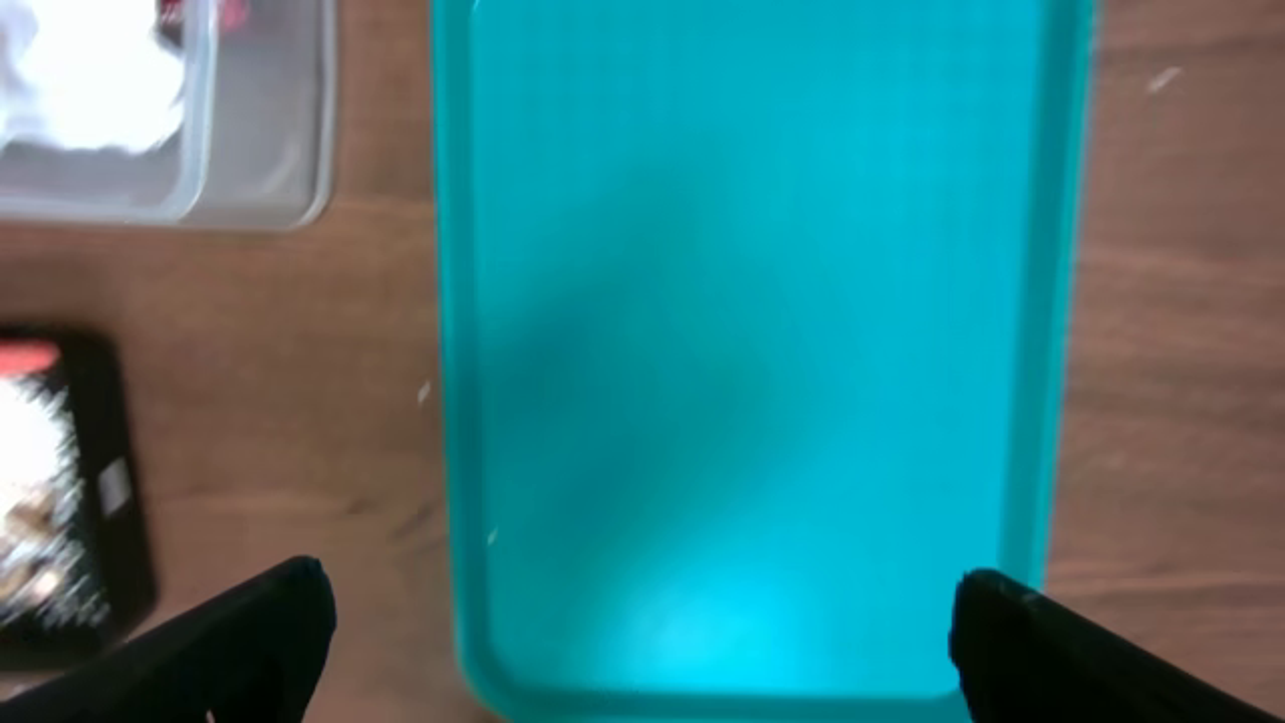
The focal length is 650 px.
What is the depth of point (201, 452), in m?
0.362
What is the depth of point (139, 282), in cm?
34.9
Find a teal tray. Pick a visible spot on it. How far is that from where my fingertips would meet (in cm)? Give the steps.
Where the fingertips would meet: at (637, 594), depth ≈ 9.5 cm
Teal tray: at (755, 179), depth ≈ 32.2 cm
Ahead = object depth − fingertip depth = 32.2 − 9.5 = 22.7 cm
Right of the fingertips ≈ 5.6 cm
Down from the fingertips ≈ -12.5 cm
Distance = √(ahead² + right² + down²) = √(22.7² + 5.6² + (-12.5)²) = 26.5 cm
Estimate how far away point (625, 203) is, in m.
0.328
